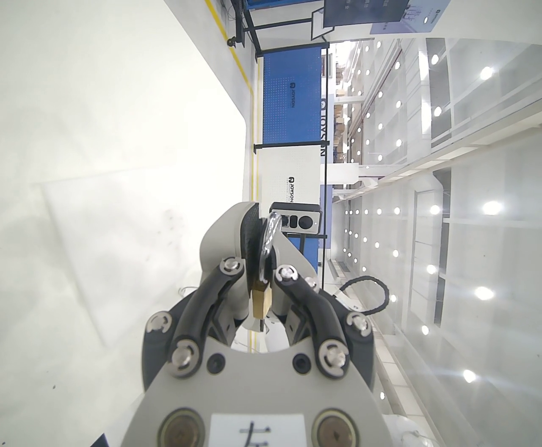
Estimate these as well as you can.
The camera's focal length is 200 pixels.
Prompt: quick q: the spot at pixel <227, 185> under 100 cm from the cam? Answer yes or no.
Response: Yes

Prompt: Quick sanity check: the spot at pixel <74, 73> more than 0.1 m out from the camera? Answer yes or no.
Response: Yes

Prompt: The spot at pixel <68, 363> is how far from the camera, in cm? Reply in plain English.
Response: The camera is separated from the spot at pixel <68, 363> by 18.9 cm.

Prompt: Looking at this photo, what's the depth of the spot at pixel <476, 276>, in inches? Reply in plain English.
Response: The spot at pixel <476, 276> is at a depth of 138.1 in.

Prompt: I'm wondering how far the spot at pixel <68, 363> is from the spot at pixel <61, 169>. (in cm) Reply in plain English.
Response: The segment joining the spot at pixel <61, 169> and the spot at pixel <68, 363> has a length of 19.4 cm.

